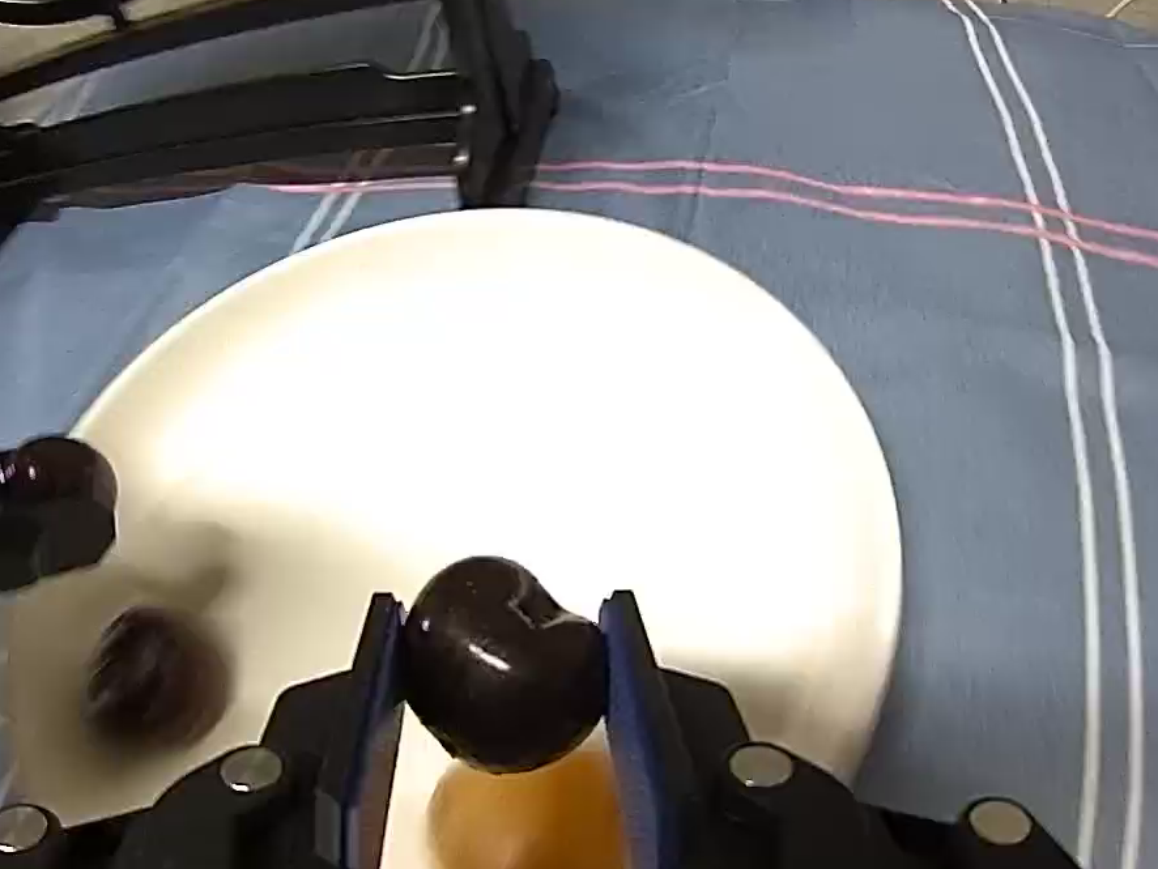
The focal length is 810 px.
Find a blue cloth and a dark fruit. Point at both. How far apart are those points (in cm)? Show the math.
Blue cloth: at (1095, 559), depth ≈ 17.1 cm
Dark fruit: at (501, 671), depth ≈ 10.6 cm
Offset in the image plane ≈ 15.8 cm
Depth offset = 17.1 - 10.6 = 6.5 cm
Straight-line distance = √(offset in the image plane² + depth offset²) = √(15.8² + 6.5²) = 17.1 cm
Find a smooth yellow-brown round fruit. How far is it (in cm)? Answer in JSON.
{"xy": [529, 848], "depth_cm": 14.0}
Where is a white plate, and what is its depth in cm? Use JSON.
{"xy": [580, 400], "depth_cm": 24.5}
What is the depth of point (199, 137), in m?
0.357
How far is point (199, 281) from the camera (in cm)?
33.8
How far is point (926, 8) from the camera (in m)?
0.344
